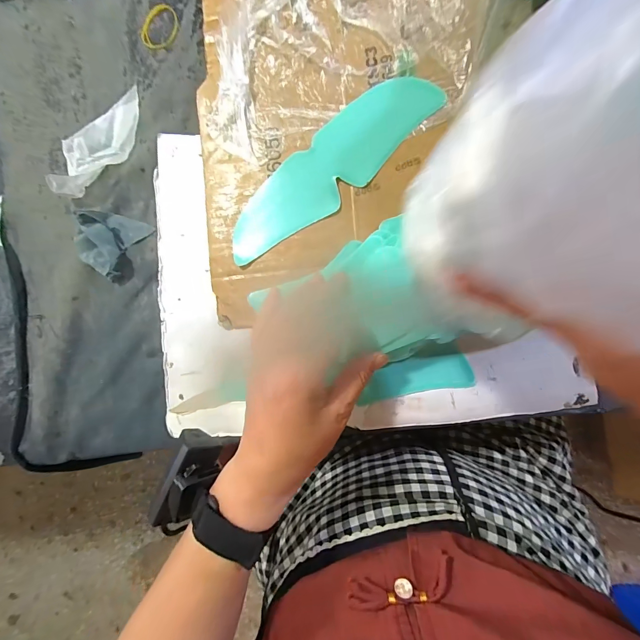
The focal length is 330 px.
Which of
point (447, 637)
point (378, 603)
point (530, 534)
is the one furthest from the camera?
point (530, 534)

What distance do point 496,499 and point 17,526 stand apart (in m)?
1.634

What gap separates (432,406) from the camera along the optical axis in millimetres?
293

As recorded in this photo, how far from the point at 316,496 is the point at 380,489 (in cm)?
9.1

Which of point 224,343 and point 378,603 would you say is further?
point 224,343

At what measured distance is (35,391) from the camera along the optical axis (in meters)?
0.328

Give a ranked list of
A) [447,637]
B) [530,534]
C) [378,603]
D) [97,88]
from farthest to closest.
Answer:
[97,88] > [530,534] > [378,603] > [447,637]

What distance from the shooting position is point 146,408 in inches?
12.68

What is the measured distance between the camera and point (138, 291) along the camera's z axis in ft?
1.080

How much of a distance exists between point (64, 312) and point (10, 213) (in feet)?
0.404

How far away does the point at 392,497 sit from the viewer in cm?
31.7

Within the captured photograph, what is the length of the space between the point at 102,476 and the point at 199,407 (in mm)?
1073

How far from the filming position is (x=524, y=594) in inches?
7.63

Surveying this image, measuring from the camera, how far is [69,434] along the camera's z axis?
1.078 feet

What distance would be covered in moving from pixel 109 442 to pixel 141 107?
1.121 feet

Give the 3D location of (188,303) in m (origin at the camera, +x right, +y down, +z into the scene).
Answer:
(-0.130, -0.017, 0.325)

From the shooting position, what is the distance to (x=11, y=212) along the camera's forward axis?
342 millimetres

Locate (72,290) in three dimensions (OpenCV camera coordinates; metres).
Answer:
(-0.252, -0.030, 0.334)

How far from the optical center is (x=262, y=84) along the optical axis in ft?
1.016

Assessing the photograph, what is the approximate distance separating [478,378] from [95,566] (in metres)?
1.386

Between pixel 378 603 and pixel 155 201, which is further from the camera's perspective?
pixel 155 201

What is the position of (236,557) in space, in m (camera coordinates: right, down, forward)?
(-0.055, 0.156, 0.216)

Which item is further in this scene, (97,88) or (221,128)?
(97,88)
